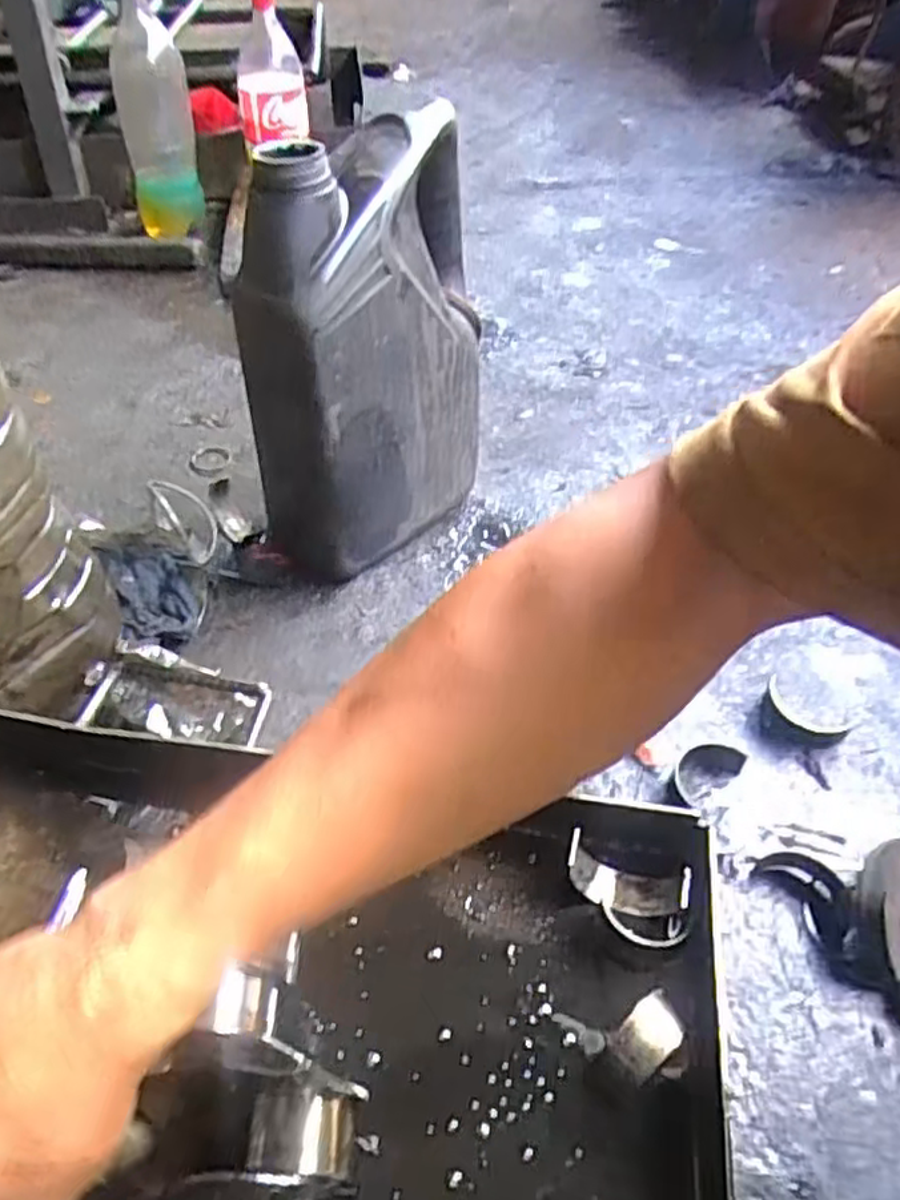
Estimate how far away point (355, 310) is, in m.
0.63
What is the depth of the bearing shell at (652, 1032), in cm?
44.3
